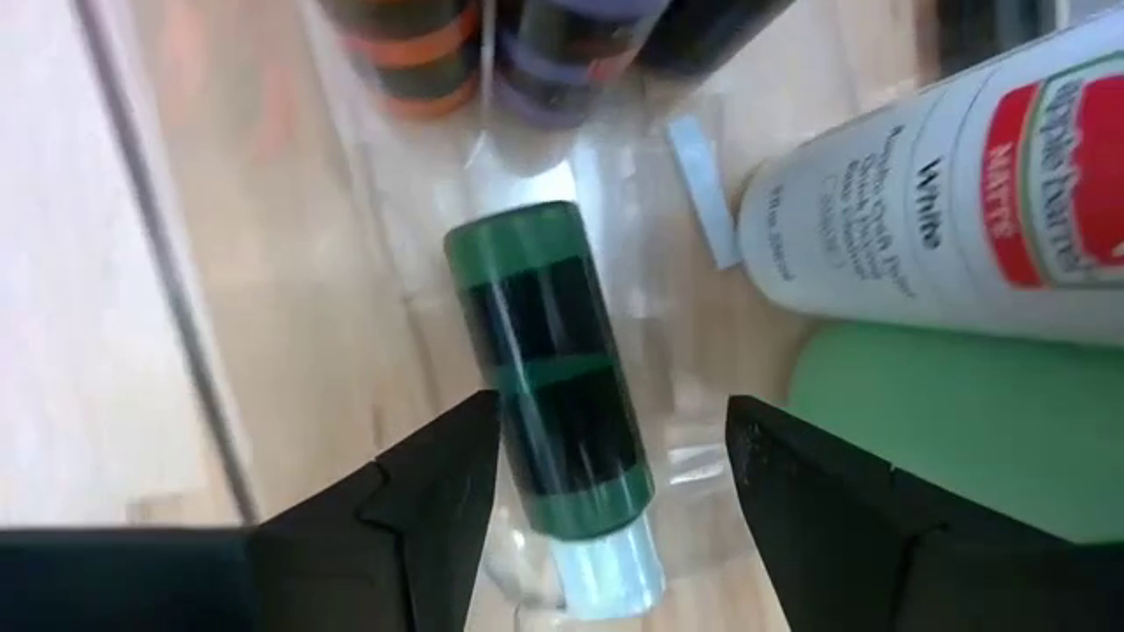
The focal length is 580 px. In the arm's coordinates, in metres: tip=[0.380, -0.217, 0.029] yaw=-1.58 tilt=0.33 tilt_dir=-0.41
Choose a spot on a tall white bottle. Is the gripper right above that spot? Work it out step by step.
Tall white bottle: at (949, 193)
Where the gripper would land: (609, 407)
Gap right in the image ≈ 0.046 m
Gap up in the image ≈ 0.039 m
Image right, in the arm's axes = (cos(yaw), sin(yaw)) = (cos(-1.58), sin(-1.58)) = (-0.009, -1.000)
Image up, in the arm's axes = (-sin(yaw), cos(yaw)) = (1.000, -0.009)
Move = gap right × image right + gap up × image up = 0.046 × (-0.009, -1.000) + 0.039 × (1.000, -0.009) = (0.039, -0.046) m
Target = tip + move = (0.380, -0.217) + (0.039, -0.046) = (0.419, -0.263) m
Distance to move = √(0.039² + (-0.046)²) = 0.060 m
Lined up (within 0.02 m)? 0.060 ≥ 0.02, so no
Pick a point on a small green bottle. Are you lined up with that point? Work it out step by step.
Small green bottle: at (554, 404)
Where the gripper would land: (609, 407)
Gap right in the image ≈ -0.012 m
Gap up in the image ≈ 0.001 m
Image right, in the arm's axes = (cos(yaw), sin(yaw)) = (cos(-1.58), sin(-1.58)) = (-0.009, -1.000)
Image up, in the arm's axes = (-sin(yaw), cos(yaw)) = (1.000, -0.009)
Move = gap right × image right + gap up × image up = -0.012 × (-0.009, -1.000) + 0.001 × (1.000, -0.009) = (0.001, 0.012) m
Target = tip + move = (0.380, -0.217) + (0.001, 0.012) = (0.381, -0.205) m
Distance to move = √(0.001² + 0.012²) = 0.012 m
Lined up (within 0.02 m)? 0.012 < 0.02, so yes
